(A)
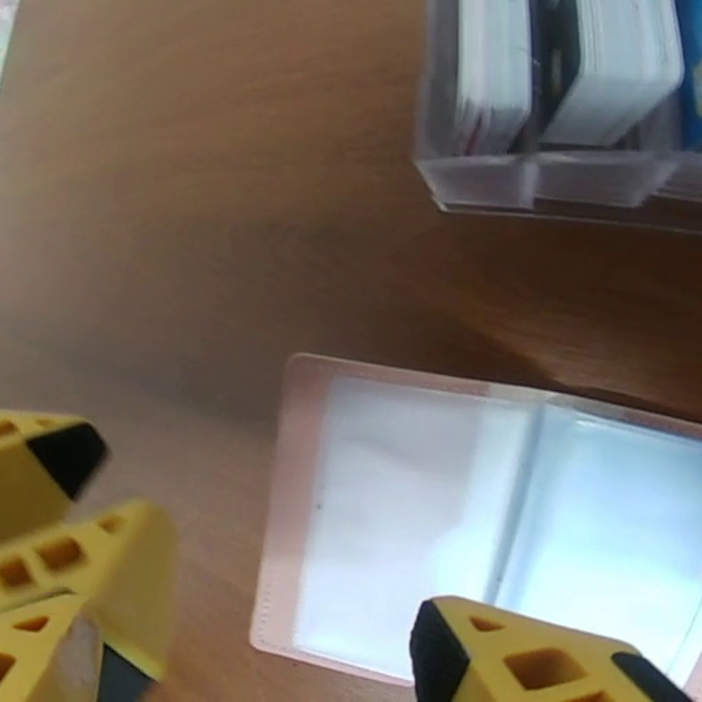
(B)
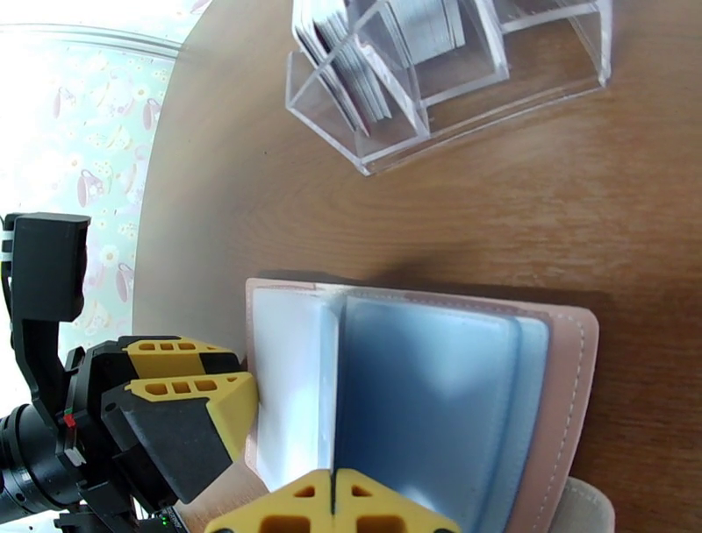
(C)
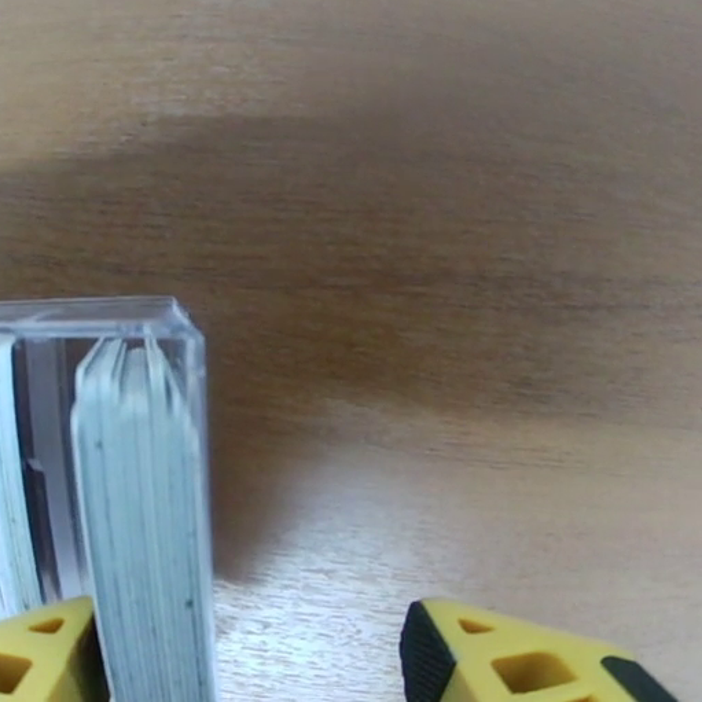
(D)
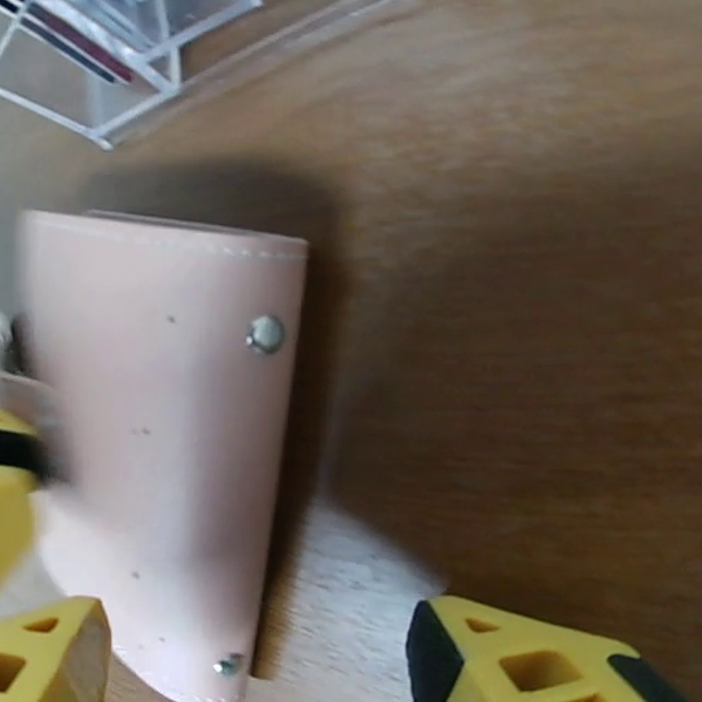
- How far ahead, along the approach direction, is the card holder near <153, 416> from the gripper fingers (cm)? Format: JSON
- {"value_cm": 2.9}
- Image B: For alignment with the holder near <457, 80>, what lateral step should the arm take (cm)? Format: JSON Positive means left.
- {"left_cm": -3.4}
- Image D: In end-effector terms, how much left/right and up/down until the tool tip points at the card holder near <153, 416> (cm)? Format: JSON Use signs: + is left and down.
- {"left_cm": 2.6, "down_cm": -2.0}
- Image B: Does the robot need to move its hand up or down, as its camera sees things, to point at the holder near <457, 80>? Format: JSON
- {"value": "up"}
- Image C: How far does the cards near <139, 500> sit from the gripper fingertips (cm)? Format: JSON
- {"value_cm": 3.9}
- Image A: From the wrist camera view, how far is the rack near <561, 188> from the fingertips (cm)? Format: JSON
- {"value_cm": 12.1}
